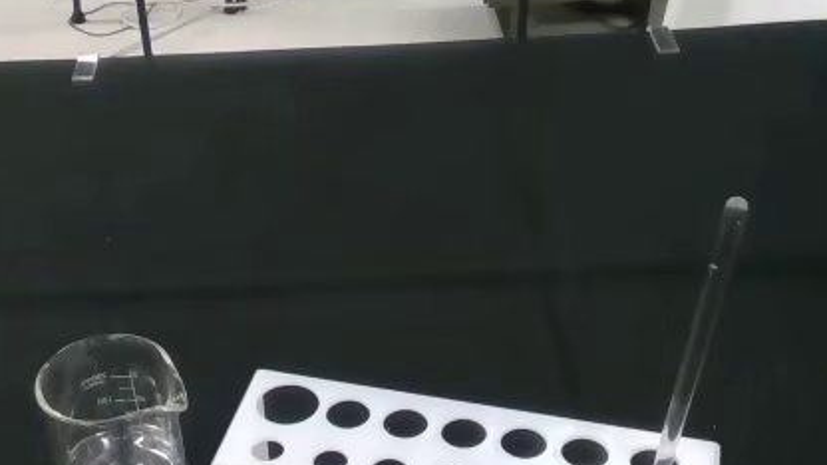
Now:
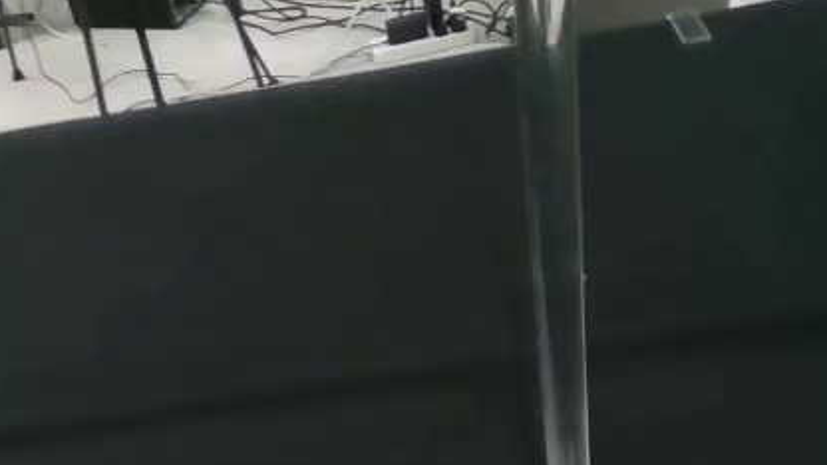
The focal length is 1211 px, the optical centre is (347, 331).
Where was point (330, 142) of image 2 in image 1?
[398, 98]
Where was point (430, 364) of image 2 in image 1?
[486, 269]
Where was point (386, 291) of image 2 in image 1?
[451, 216]
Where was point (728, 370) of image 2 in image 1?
[684, 291]
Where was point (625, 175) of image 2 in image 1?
[617, 150]
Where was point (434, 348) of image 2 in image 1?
[488, 259]
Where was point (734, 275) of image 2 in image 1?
[690, 229]
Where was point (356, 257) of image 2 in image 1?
[427, 189]
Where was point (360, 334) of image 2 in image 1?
[436, 245]
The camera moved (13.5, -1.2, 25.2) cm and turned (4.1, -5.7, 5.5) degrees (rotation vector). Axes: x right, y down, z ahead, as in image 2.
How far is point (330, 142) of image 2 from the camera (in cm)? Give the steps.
Match in image 1: (398, 98)
Lens distortion: small
Corrected for the turn = (398, 98) rotated by (-4.1, 5.7, -5.5) degrees = (500, 176)
Disparity in x = 500 - 330 = 170 px
Pixels from centre = 500 - 347 = 153 px
Depth = (focal length * move right - pixels from centre * move ahead) / disparity = (1211 * 13.5 - 153 * 25.2) / 170 = (16348.5 - 3855.6) / 170 = 12492.9 / 170 = 73.5 cm
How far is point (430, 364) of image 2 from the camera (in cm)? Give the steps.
Match in image 1: (486, 269)
Lens distortion: small
Corrected for the turn = (486, 269) rotated by (-4.1, 5.7, -5.5) degrees = (607, 336)
Disparity in x = 607 - 430 = 177 px
Pixels from centre = 607 - 347 = 260 px
Depth = (focal length * move right - pixels from centre * move ahead) / disparity = (1211 * 13.5 - 260 * 25.2) / 177 = (16348.5 - 6552) / 177 = 9796.5 / 177 = 55.3 cm
